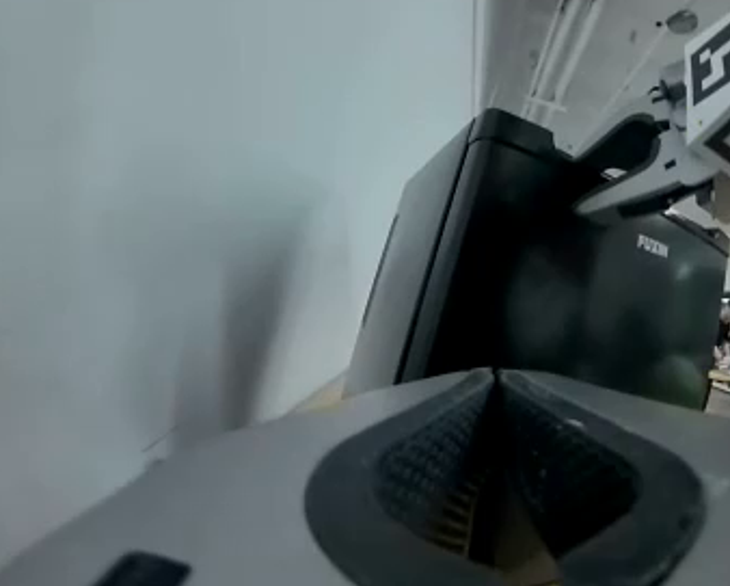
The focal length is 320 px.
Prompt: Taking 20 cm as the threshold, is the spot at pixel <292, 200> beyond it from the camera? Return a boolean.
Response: true

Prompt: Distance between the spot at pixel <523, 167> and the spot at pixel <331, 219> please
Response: 46.0 cm

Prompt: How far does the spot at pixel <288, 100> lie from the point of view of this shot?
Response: 39.7 cm

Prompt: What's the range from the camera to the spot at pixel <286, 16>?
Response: 31.4 cm

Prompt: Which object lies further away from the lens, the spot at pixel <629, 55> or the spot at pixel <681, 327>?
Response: the spot at pixel <629, 55>

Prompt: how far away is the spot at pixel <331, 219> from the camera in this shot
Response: 64.6 cm

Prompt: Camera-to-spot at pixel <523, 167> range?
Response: 23.0 cm

